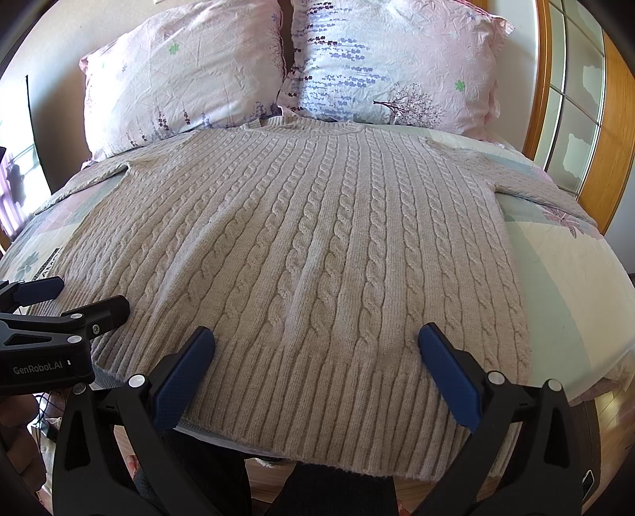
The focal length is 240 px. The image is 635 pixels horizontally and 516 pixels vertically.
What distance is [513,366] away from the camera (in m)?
0.093

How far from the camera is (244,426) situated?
0.269ft

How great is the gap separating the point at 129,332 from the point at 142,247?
0.077 m

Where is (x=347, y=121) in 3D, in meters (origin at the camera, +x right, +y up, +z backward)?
(0.058, 0.259, -0.406)

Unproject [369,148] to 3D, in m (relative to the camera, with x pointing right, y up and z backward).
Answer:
(0.070, 0.147, -0.299)

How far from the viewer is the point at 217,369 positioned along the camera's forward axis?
101 mm

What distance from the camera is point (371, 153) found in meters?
0.284

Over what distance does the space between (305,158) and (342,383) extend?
0.247 meters

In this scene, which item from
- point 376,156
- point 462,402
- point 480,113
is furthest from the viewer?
point 480,113

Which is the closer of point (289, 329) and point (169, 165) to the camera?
point (289, 329)

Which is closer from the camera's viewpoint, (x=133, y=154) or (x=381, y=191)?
(x=381, y=191)

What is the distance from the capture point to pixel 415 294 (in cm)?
13.3

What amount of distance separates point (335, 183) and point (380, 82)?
0.952 feet

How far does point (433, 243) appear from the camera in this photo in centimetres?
16.4

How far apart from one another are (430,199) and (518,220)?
4.38 inches

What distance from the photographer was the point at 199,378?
87mm

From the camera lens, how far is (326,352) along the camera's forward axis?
10.9 centimetres

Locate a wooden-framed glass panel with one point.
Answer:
(576, 99)
